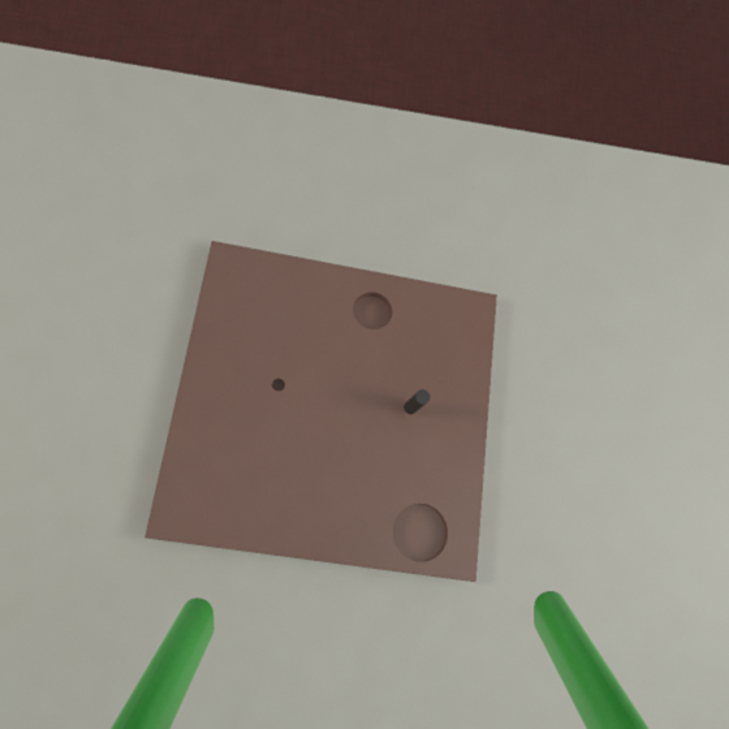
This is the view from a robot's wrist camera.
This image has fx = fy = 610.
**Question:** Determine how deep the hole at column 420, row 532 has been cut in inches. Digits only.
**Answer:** 0.2

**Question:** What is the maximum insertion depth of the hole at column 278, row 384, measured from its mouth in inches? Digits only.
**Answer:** 0.2

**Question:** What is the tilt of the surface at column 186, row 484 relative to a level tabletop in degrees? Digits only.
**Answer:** 0

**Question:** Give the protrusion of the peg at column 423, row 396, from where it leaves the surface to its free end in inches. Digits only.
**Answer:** 1.0

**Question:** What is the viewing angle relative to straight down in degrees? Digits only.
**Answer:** 18

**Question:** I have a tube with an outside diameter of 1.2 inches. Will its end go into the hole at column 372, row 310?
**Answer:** No.

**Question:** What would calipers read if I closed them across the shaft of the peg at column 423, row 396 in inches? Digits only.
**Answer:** 0.3

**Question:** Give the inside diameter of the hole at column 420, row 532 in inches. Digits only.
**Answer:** 1.0

